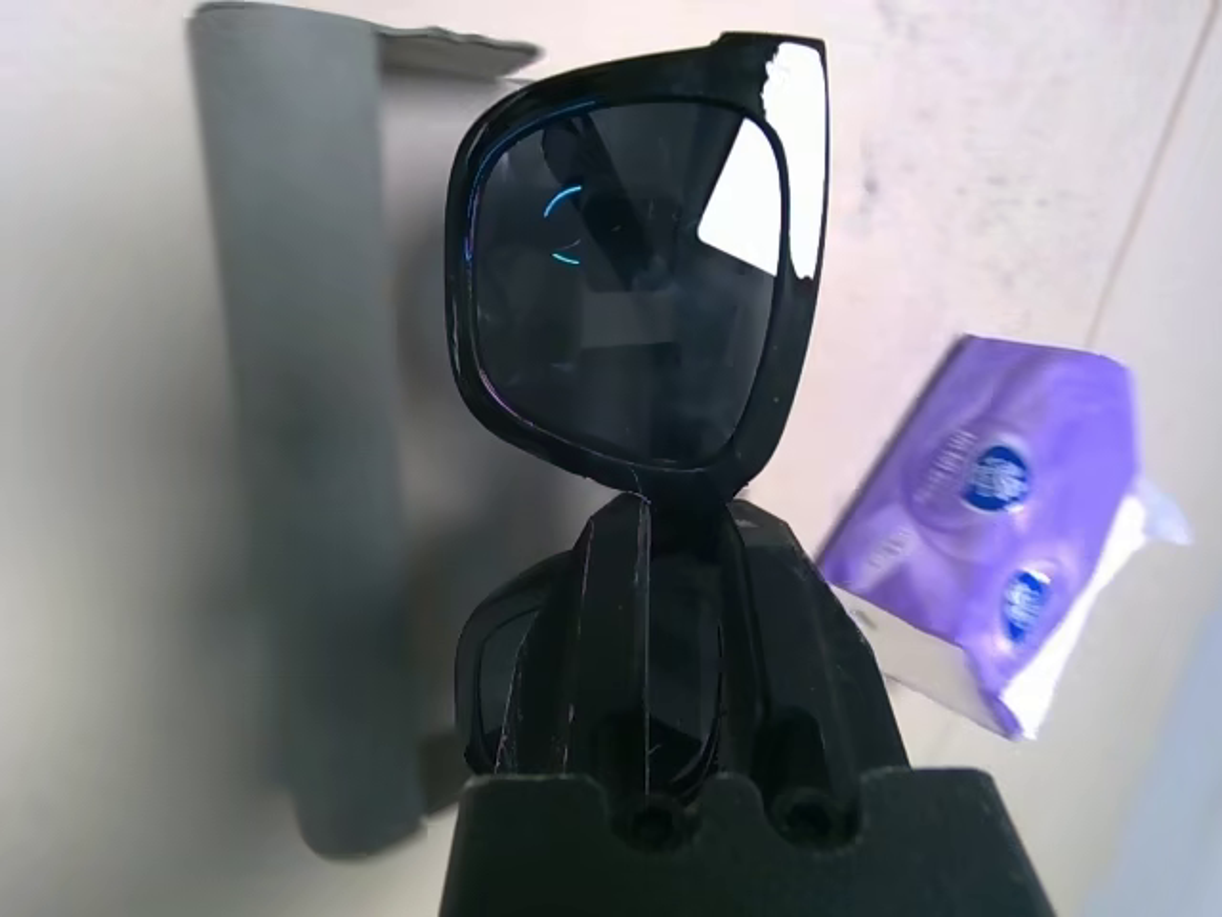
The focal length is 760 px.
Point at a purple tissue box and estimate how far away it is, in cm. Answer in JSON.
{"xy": [991, 526], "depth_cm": 24.3}
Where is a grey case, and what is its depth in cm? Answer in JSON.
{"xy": [306, 440], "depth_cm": 12.2}
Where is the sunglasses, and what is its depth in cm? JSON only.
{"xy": [642, 268], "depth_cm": 10.8}
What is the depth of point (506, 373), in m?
0.11
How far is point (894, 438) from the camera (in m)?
0.29
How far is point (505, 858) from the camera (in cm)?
5.7
